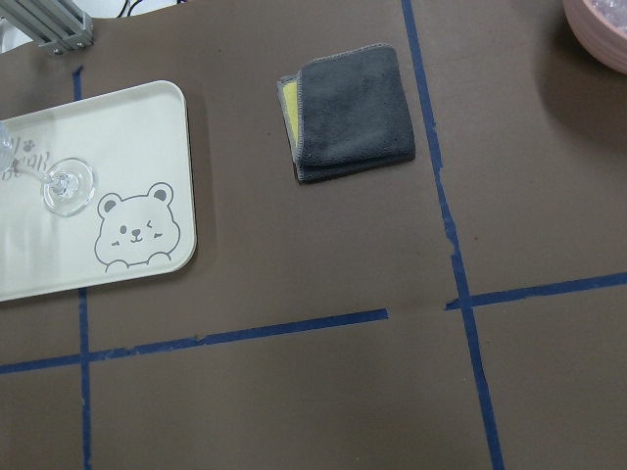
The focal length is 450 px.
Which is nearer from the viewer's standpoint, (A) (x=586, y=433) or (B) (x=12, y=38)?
(A) (x=586, y=433)

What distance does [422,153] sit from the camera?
1.485ft

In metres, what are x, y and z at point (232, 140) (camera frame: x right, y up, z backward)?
(-0.090, 0.103, -0.499)

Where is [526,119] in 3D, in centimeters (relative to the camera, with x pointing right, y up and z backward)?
(20.5, 11.0, -43.8)

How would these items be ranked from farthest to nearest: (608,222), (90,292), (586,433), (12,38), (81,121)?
(12,38)
(81,121)
(90,292)
(608,222)
(586,433)

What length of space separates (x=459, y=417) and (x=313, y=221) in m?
0.225

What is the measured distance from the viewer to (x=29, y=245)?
522 mm

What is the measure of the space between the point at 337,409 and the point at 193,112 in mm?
354

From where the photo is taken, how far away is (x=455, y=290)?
0.420 meters

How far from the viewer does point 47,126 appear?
1.803 ft

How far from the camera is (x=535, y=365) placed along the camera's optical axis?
39.4 cm

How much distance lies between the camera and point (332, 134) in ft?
1.506

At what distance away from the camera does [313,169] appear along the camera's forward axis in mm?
462

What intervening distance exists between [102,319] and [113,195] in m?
0.138

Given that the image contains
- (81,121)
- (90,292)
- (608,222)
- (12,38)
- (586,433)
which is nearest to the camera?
(586,433)

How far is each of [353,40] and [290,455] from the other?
0.428 m

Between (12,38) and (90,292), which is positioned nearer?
(90,292)

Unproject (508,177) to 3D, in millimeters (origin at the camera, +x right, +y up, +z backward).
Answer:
(185, 53, -430)

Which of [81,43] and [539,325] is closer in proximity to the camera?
[539,325]

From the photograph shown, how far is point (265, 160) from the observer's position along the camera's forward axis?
486 mm

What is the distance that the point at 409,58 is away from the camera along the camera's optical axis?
476mm

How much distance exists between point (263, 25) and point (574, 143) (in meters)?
0.353

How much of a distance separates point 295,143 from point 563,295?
0.957ft
